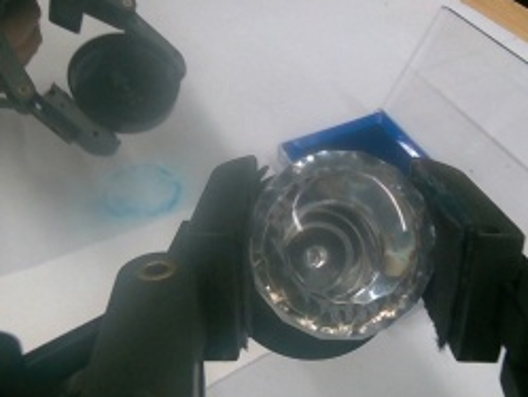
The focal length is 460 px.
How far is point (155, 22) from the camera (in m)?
0.430
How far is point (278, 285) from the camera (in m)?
0.082
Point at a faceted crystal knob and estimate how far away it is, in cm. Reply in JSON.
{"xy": [342, 232], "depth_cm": 8.6}
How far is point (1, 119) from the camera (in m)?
0.330
